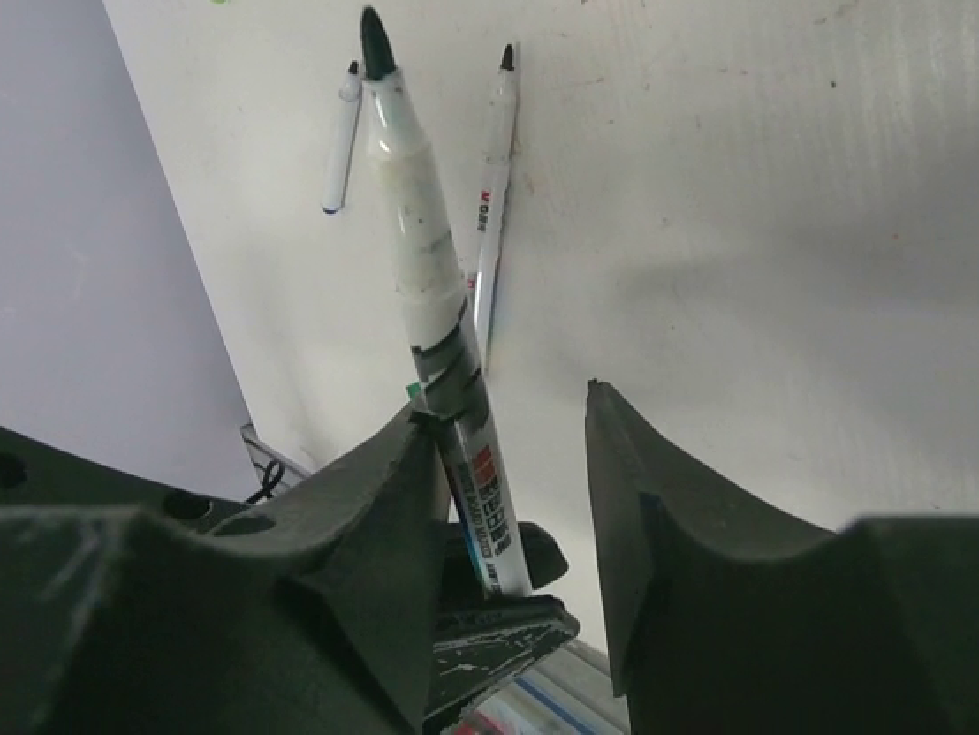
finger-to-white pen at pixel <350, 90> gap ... 18.2 cm
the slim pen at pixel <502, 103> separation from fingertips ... 9.7 cm
